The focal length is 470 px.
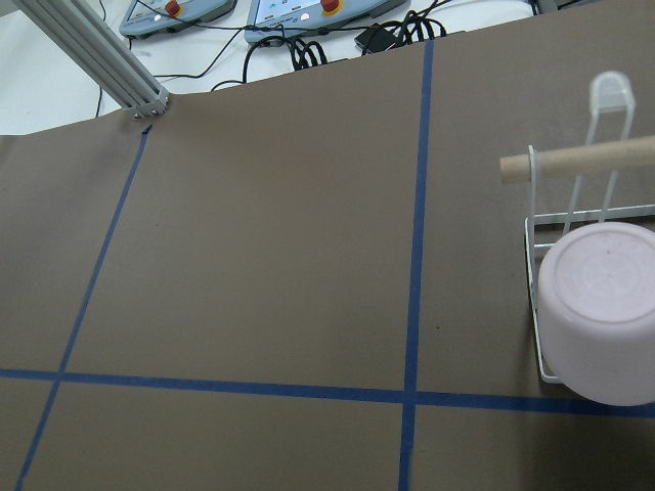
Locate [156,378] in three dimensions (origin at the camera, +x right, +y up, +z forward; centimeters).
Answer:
(-17.2, -13.5, 47.2)

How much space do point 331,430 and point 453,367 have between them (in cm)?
11.1

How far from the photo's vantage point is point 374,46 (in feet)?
2.32

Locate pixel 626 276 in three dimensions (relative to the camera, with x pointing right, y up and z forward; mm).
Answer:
(127, -14, 201)

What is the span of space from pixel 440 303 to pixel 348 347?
87 mm

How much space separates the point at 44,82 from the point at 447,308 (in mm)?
1159

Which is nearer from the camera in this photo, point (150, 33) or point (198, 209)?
point (198, 209)

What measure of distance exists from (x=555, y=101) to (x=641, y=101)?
6.9cm

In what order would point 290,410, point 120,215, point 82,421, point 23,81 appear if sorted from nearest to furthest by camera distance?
point 290,410 < point 82,421 < point 120,215 < point 23,81

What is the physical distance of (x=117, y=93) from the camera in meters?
0.65

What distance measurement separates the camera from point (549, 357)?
0.25m

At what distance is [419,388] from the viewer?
372mm

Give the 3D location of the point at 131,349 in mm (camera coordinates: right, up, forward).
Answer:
(-209, -112, 501)

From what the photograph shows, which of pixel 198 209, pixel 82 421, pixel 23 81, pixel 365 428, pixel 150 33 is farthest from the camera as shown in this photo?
pixel 23 81

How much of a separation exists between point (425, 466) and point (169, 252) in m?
0.36

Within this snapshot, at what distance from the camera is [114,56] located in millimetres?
591

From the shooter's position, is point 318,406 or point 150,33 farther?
point 150,33

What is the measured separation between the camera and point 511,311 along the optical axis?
1.221 feet

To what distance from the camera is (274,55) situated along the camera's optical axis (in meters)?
0.82

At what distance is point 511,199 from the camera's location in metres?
0.42

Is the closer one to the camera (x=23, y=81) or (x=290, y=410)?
(x=290, y=410)

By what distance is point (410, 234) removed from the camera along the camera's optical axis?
438mm

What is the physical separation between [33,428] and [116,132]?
0.42 metres
